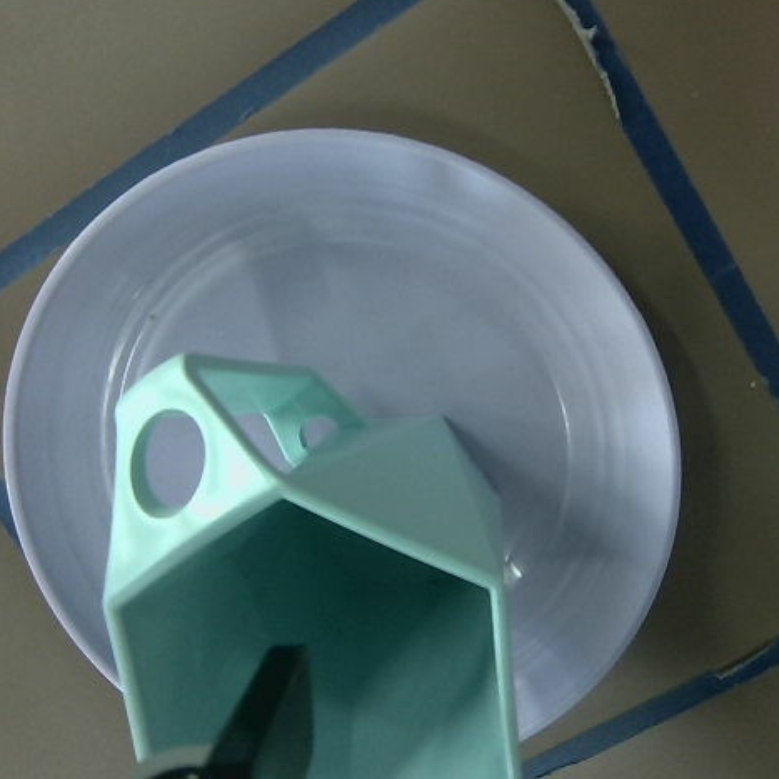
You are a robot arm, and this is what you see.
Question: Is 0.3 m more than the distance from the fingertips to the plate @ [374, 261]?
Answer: yes

